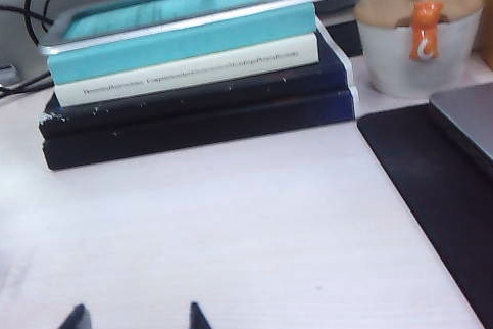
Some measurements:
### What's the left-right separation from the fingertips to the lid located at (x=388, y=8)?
About 7.1 in right, I think.

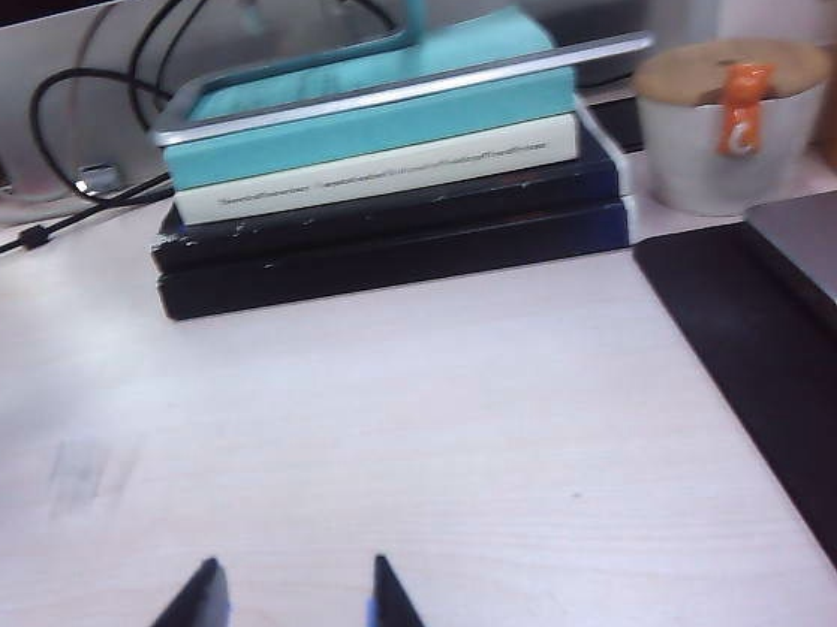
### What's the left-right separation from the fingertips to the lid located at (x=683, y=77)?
About 7.3 in right, I think.

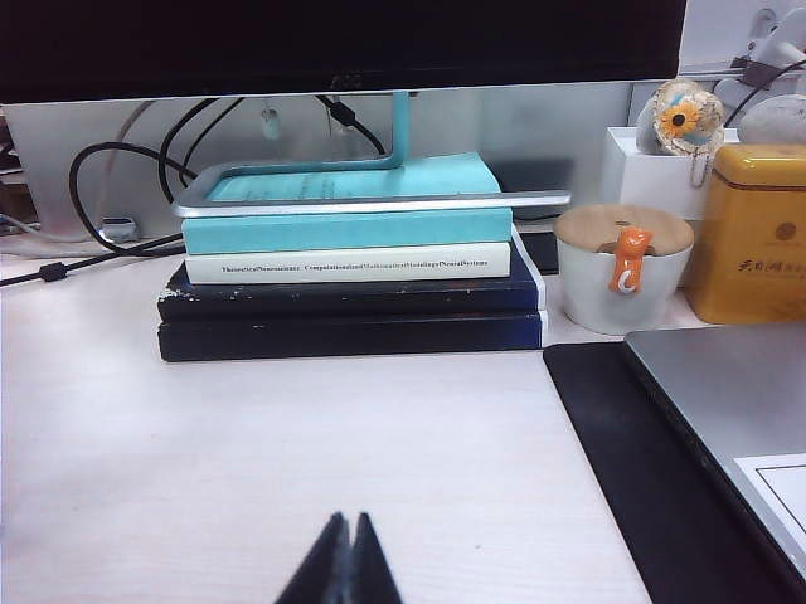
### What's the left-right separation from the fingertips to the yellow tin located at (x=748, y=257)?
About 10.2 in right, I think.

